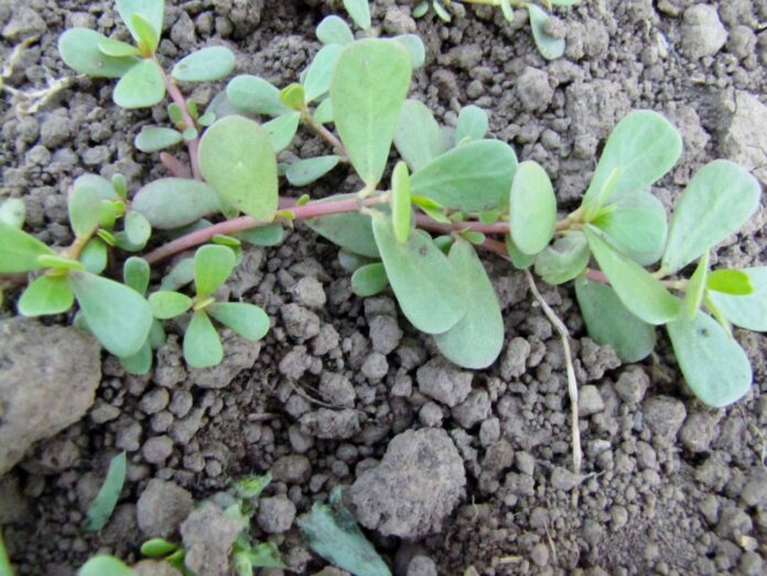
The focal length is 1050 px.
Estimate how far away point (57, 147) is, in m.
0.179
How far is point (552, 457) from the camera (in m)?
0.170
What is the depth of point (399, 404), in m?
0.172
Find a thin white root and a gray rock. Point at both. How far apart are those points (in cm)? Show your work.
Thin white root: at (571, 372), depth ≈ 17.4 cm
Gray rock: at (411, 486), depth ≈ 15.9 cm
Gap across the image ≈ 3.1 cm
Depth gap = 17.4 - 15.9 = 1.5 cm
Straight-line distance = sqrt(gap across the image^2 + depth gap^2) = sqrt(3.1^2 + 1.5^2) = 3.4 cm
